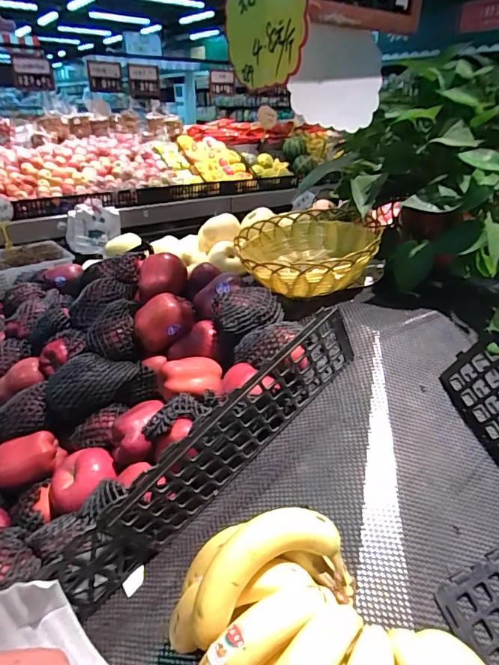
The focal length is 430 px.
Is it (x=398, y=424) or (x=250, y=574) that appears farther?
(x=398, y=424)

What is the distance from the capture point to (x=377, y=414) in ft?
1.892

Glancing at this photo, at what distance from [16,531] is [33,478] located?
113mm

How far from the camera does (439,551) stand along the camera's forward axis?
1.551 ft

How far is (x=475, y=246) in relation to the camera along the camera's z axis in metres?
0.687

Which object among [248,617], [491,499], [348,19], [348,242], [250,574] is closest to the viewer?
[248,617]

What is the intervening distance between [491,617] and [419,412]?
237 mm

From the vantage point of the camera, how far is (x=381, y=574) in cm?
45.6

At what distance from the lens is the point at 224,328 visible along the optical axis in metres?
0.693

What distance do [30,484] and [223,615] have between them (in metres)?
0.374

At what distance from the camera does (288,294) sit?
78.6 cm

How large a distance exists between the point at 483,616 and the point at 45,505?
546 millimetres

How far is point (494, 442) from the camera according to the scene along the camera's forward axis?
1.916 ft

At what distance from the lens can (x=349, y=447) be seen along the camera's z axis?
55.8 centimetres

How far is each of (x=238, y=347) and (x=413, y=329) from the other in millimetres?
287

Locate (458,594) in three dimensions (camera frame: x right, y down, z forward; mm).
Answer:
(215, 269, 446)

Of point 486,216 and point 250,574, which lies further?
point 486,216

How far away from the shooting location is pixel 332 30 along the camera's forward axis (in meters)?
0.608

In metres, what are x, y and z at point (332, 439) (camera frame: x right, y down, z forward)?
(0.110, 0.142, 0.577)

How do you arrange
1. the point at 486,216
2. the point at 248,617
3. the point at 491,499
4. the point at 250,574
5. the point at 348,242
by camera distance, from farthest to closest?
the point at 348,242 → the point at 486,216 → the point at 491,499 → the point at 250,574 → the point at 248,617

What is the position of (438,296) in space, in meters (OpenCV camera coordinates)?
(0.357, -0.069, 0.818)

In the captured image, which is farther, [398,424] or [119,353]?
[119,353]

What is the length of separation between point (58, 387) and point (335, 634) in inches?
19.55
